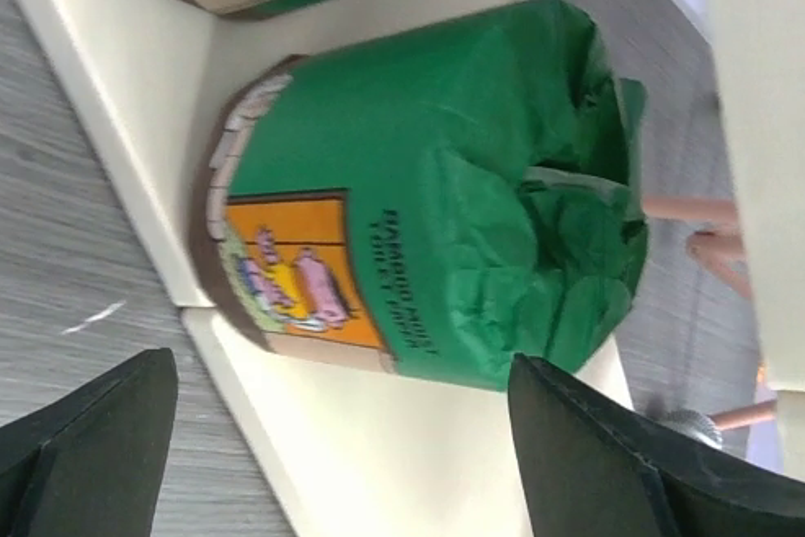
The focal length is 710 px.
Prompt: distance camera the green-wrapped roll at <422, 227>
A) 358 mm
B) 172 mm
C) 746 mm
Response: B

Prompt: For a two-finger grasp, how wide is the green-wrapped roll at <422, 227>?
A) 258 mm
B) 140 mm
C) 76 mm
D) 474 mm
Response: B

